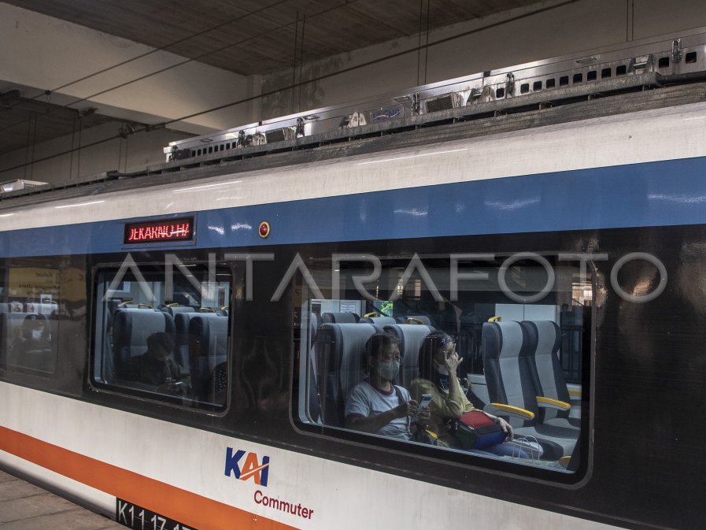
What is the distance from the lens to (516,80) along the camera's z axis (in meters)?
3.20

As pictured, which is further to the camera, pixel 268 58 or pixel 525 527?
pixel 268 58

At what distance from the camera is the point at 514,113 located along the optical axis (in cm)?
296

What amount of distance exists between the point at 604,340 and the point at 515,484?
2.03ft

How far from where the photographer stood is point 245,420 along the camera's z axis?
12.2ft

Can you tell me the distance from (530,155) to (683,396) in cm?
102

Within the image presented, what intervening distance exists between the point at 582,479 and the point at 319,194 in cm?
178

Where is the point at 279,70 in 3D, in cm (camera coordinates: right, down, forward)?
(-118, -315, 1163)

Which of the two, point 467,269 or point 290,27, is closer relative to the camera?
point 467,269

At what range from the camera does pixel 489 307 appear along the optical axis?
106 inches

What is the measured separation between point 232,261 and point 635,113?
88.3 inches

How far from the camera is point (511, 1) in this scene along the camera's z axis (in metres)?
8.49

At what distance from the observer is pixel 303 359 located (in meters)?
3.45

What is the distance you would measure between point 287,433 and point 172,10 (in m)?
7.54

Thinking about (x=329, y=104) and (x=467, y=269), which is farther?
(x=329, y=104)

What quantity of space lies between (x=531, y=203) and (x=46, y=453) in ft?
14.5

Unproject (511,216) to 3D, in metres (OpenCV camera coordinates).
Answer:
(0.60, -0.18, 2.65)

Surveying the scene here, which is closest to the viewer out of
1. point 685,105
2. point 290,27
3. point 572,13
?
point 685,105

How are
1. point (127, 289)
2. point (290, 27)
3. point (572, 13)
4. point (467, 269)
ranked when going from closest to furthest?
point (467, 269), point (127, 289), point (572, 13), point (290, 27)

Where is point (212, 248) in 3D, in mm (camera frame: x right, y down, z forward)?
(-787, -92, 4016)

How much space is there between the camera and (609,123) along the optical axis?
2468 millimetres

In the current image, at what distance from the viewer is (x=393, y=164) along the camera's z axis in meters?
3.13

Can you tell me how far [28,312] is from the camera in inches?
230
